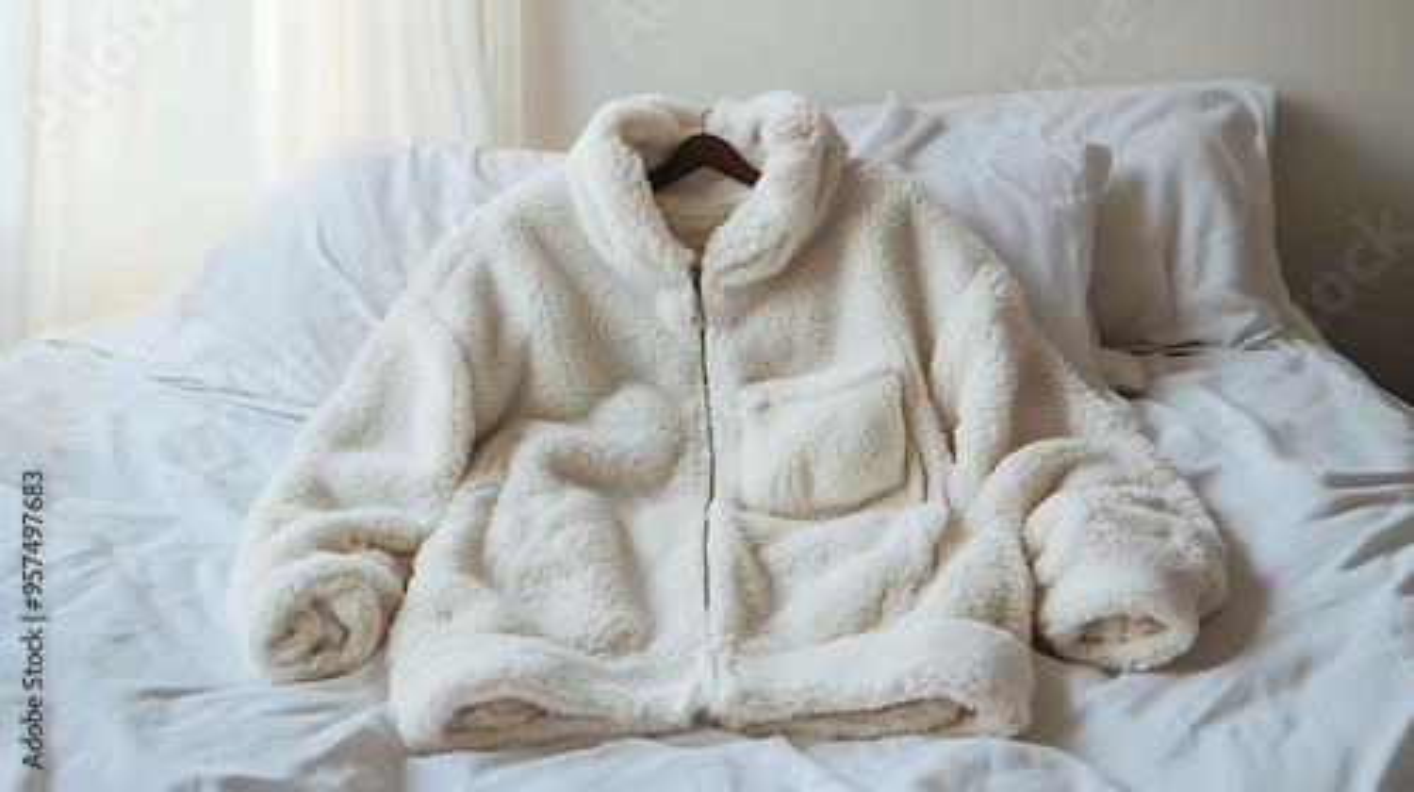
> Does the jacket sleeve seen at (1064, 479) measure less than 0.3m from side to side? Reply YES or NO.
YES.
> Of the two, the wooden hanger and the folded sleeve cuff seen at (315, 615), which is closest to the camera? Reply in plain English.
Should be the folded sleeve cuff.
